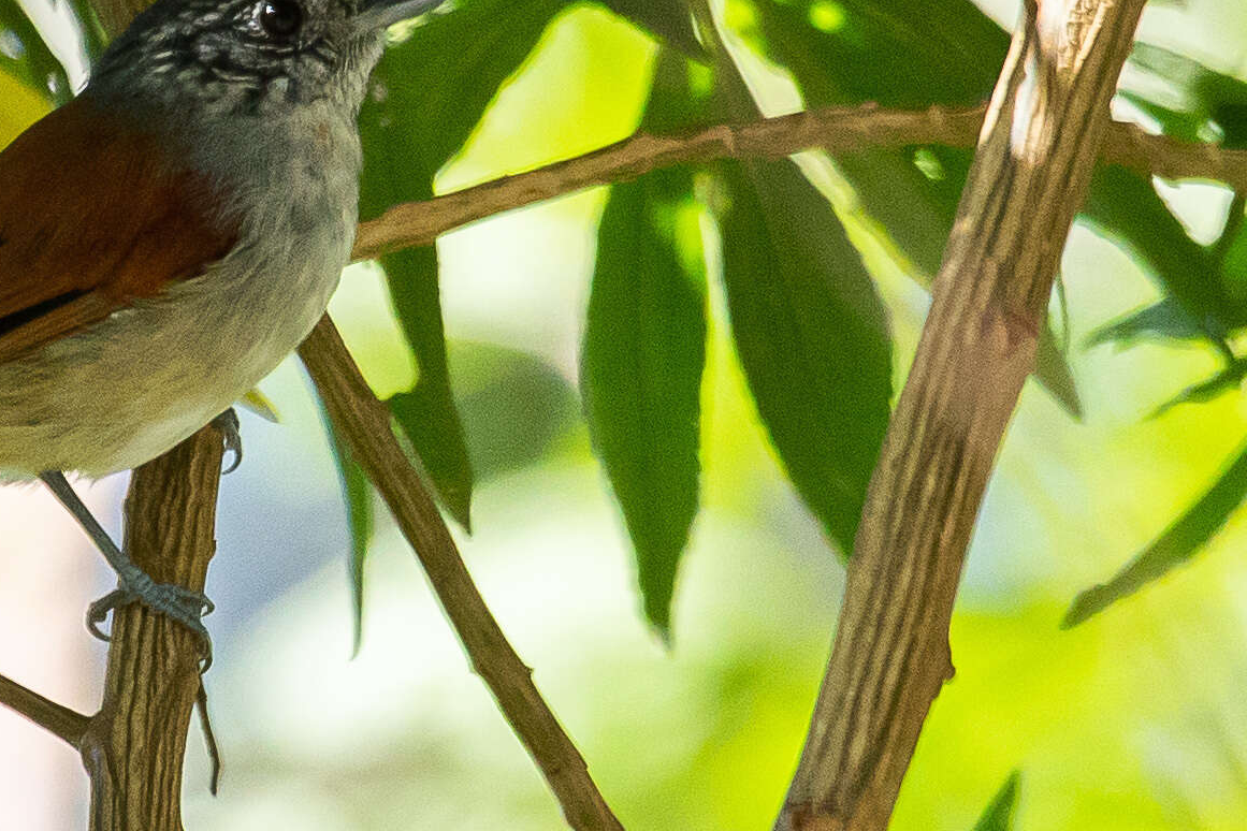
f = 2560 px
The narrow pointed leaf at <648, 374> — how wide is it in reality, in metres? Use a full sentence.
Edge to edge, the narrow pointed leaf at <648, 374> spans 0.017 m.
